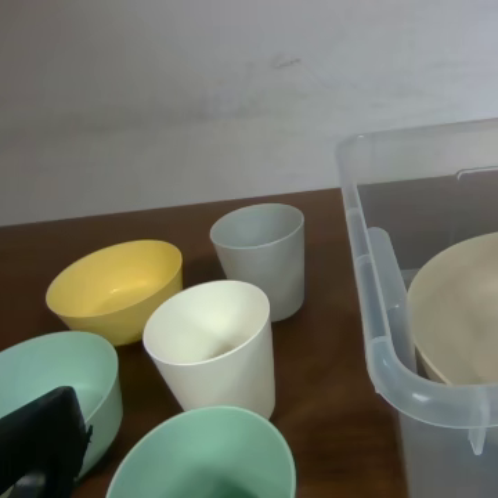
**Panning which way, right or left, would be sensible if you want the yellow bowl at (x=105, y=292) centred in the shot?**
Left.

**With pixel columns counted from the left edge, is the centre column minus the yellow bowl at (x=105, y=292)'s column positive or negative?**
Positive.

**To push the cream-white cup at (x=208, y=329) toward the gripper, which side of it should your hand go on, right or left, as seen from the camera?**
Left.

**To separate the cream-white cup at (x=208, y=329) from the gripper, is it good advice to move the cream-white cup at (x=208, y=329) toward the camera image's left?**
Yes.

